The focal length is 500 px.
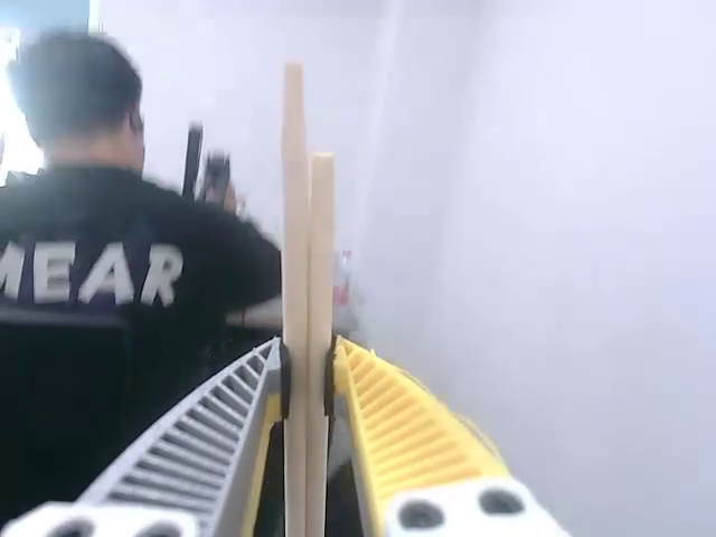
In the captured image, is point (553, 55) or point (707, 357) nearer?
point (707, 357)

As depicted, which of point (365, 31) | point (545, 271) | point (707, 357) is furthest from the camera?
point (365, 31)

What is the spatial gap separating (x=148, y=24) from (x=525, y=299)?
1.558 meters

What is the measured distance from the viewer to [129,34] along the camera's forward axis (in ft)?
5.666

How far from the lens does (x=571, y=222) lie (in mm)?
882

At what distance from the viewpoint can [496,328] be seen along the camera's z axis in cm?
105.8

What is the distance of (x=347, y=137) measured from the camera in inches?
69.99

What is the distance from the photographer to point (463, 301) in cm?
118.6

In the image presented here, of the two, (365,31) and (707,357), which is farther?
(365,31)

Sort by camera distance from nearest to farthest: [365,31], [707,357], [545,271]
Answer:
[707,357] → [545,271] → [365,31]

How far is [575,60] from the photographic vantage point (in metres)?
0.908

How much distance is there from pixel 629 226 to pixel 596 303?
13.1 centimetres

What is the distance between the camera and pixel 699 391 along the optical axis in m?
0.641

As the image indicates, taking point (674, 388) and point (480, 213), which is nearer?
point (674, 388)

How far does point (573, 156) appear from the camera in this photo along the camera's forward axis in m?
0.893

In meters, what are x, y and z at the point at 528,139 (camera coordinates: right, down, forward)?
(0.340, -0.255, 1.011)

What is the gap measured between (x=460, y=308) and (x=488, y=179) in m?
0.304

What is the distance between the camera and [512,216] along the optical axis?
40.77 inches

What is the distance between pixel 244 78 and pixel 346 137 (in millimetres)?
402

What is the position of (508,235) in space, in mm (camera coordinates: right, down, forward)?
(311, -66, 1046)

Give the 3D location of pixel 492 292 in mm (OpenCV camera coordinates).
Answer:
(288, 54, 1081)

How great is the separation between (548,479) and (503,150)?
2.144 ft

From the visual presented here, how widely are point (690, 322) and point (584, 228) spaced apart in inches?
9.50
